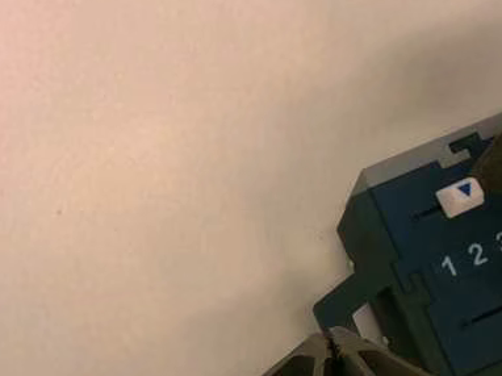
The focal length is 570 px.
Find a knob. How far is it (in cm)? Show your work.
Location: (460, 197)
Opposite edges: (440, 206), (481, 188)
Span in pixels = √((481 - 440)² + (206 - 188)²) = 45 px
True span ≈ 2.1 cm
Depth = focal length × true span / span in pixels = 570 × 2.1 / 45 = 26.6 cm
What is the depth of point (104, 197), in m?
0.363
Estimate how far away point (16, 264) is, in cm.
35.5
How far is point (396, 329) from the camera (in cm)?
28.2
